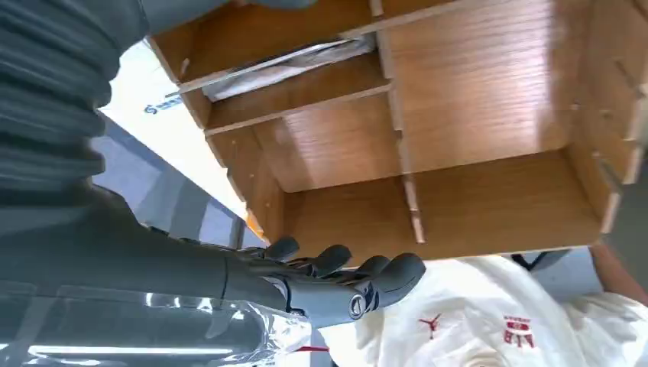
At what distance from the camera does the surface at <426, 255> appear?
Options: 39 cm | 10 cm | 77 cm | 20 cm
20 cm
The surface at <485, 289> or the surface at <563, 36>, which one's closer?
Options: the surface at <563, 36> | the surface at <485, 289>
the surface at <563, 36>
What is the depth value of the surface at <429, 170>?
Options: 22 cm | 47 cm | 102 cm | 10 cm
22 cm
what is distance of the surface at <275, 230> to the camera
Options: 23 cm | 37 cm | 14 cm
23 cm
